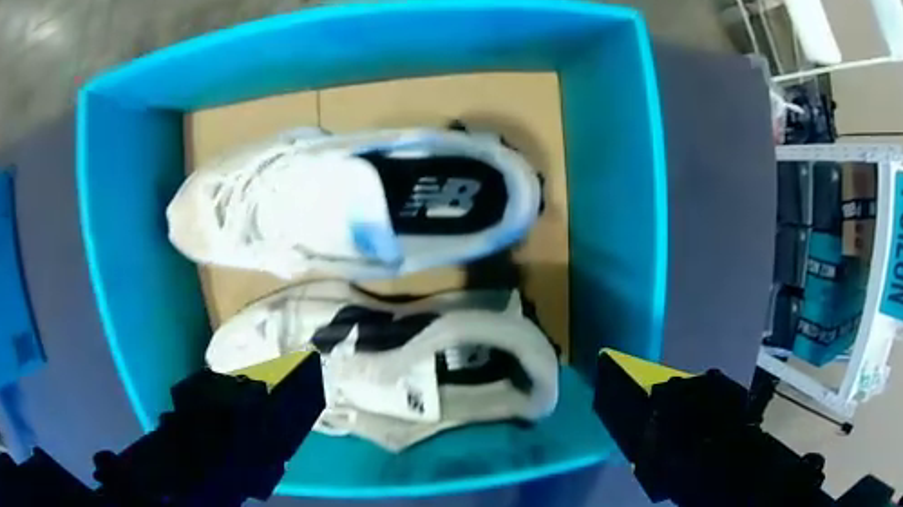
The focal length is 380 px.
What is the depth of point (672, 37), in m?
1.140
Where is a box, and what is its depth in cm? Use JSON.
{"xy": [429, 35], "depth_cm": 21.4}
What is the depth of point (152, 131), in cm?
23.6
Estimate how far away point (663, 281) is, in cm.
20.6
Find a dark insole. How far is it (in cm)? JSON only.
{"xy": [442, 196], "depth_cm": 27.4}
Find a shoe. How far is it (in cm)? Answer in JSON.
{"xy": [370, 205], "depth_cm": 19.4}
